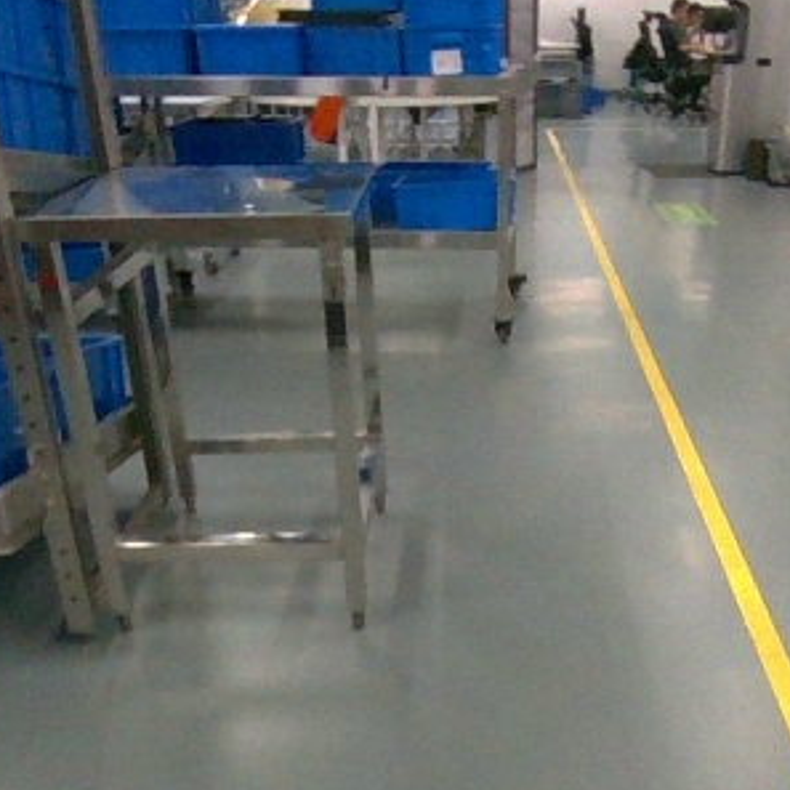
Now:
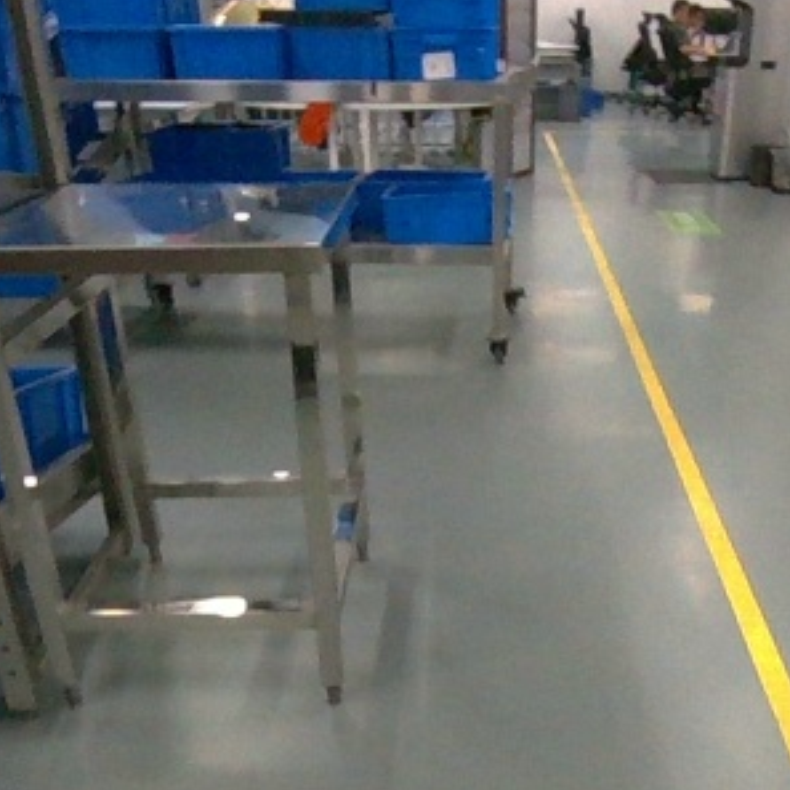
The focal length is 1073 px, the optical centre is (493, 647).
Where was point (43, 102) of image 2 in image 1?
[98, 93]
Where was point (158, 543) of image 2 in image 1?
[193, 496]
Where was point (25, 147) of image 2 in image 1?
[79, 134]
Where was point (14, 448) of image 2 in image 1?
[80, 396]
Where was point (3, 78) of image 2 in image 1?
[61, 72]
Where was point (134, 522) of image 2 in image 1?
[172, 476]
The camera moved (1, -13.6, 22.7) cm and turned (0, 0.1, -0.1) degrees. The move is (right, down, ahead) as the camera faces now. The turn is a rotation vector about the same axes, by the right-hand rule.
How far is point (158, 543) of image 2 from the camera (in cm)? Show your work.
In image 1: (193, 496)
Lens distortion: small
With the camera's turn undone = (193, 496) rotated by (0, -0.1, 0.1) degrees = (191, 495)
Shift in y = 495 − 543 = -48 px
Pixels from centre = 495 − 647 = -152 px
Depth = (focal length × move down − pixels from centre × move ahead) / shift = (1073 × (-13.6) − (-152) × 22.7) / (-48) = (-14592.8 − (-3450.4)) / (-48) = -11142.4 / (-48) = 232.1 cm
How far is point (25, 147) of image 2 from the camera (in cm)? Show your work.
In image 1: (79, 134)
Lens distortion: small
With the camera's turn undone = (79, 134) rotated by (0, -0.1, 0.1) degrees = (78, 133)
Shift in x = 78 − 25 = 53 px
Pixels from centre = 78 − 493 = -415 px
Depth = (focal length × move right − pixels from centre × move ahead) / shift = (1073 × 1 − (-415) × 22.7) / 53 = (1073 − (-9420.5)) / 53 = 10493.5 / 53 = 198.0 cm
